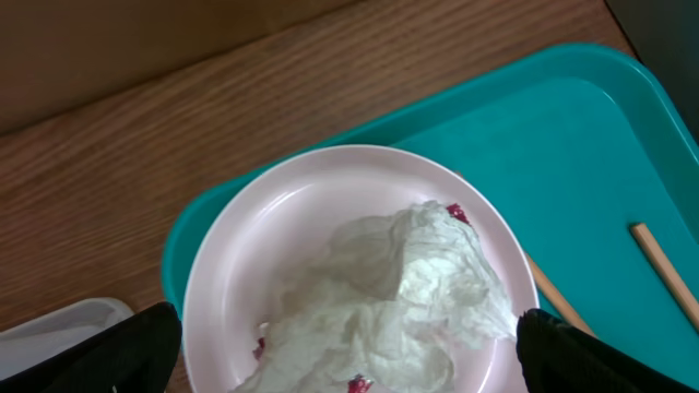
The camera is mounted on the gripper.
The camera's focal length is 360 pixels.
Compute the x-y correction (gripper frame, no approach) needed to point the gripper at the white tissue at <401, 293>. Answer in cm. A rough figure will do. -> The sideways and vertical offset from the gripper's axis to the white tissue at <401, 293> is 2 centimetres to the right and 3 centimetres down.
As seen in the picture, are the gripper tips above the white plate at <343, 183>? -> No.
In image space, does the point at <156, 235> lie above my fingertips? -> Yes.
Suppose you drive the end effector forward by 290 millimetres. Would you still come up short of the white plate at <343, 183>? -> No.
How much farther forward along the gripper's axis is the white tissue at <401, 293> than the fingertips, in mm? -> That'd be 46 millimetres.
